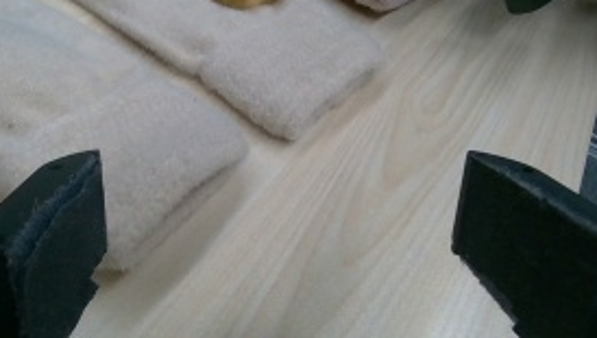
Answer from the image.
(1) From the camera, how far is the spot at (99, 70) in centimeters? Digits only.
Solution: 17
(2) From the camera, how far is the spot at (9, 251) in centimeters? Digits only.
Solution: 6
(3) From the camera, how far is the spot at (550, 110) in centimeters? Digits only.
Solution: 25
